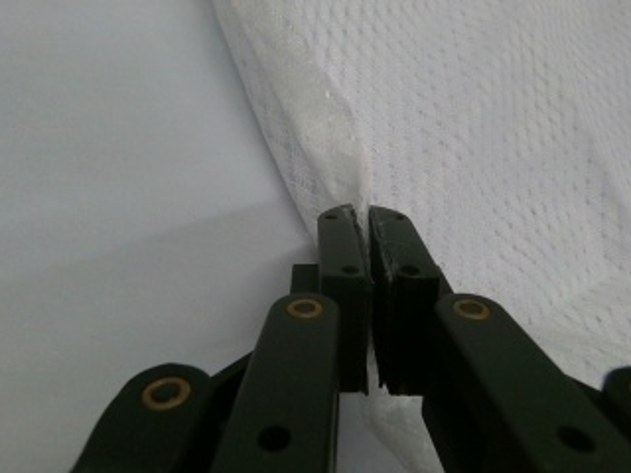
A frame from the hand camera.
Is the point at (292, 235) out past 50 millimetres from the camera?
Yes

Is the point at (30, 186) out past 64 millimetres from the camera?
Yes

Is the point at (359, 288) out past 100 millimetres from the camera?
No

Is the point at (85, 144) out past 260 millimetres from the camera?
No

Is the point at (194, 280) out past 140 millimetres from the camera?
No

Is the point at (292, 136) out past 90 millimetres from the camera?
Yes

